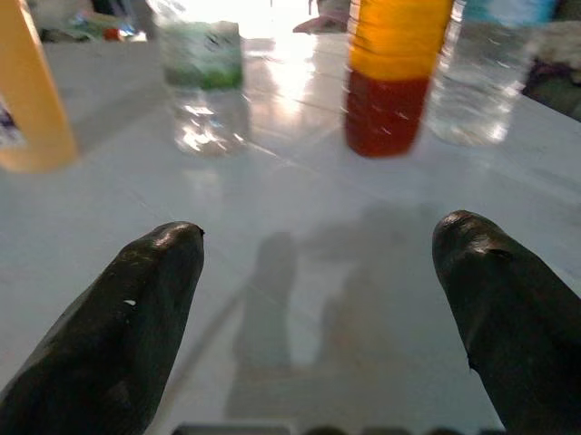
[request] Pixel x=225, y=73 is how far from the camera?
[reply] Estimated at 10.3 in.
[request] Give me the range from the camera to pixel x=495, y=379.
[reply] 2.8 in from the camera.
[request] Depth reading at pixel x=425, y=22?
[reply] Looks like 9.4 in.
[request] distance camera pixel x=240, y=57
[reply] Depth: 10.7 in.
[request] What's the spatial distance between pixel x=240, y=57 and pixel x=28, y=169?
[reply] Somewhere around 6.8 in.
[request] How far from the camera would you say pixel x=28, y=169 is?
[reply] Its depth is about 10.5 in.
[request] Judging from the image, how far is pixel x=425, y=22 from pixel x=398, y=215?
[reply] Best guess: 5.0 in.
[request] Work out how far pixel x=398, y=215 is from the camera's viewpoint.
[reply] Maybe 9.2 in.
